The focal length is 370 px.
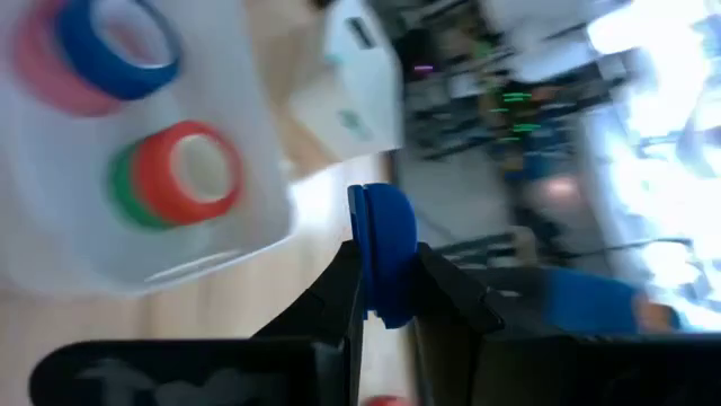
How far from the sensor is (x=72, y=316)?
19.2cm

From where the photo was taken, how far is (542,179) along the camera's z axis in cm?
394.3

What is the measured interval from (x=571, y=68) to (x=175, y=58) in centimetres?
434.7

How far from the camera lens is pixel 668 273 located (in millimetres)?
3508

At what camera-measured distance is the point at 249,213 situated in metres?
0.260

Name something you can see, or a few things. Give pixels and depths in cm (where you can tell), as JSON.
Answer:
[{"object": "small blue tape roll", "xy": [382, 254], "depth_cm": 9.6}, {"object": "white plastic bin", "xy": [242, 241]}]

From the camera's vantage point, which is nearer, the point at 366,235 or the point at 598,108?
the point at 366,235

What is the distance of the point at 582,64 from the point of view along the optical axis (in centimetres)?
367.3

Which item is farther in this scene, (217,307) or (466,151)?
(466,151)

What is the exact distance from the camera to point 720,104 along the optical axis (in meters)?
3.352

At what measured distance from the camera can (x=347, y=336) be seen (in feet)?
0.199

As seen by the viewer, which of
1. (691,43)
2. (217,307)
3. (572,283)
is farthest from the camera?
(691,43)

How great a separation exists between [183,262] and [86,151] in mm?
90

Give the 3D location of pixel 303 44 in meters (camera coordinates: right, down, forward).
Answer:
(-0.071, -0.203, 0.469)

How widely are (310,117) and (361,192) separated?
34.2 centimetres

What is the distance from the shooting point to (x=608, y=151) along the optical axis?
370.9cm

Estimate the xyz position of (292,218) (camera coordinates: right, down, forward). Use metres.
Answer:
(-0.044, 0.011, 0.247)

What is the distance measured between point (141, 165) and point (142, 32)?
0.268 feet
